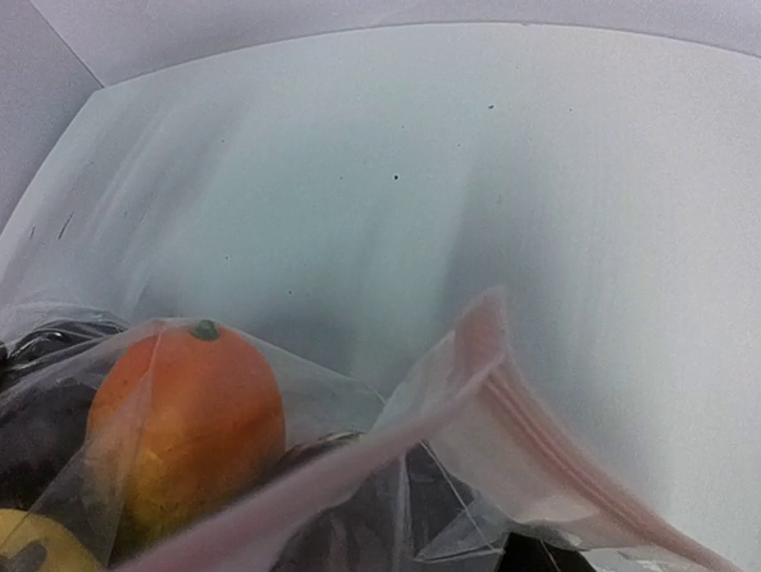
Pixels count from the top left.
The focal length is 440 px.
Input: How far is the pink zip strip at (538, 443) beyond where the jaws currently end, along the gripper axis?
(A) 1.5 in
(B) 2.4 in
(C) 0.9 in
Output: A
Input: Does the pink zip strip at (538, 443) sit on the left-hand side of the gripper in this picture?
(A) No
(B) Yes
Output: A
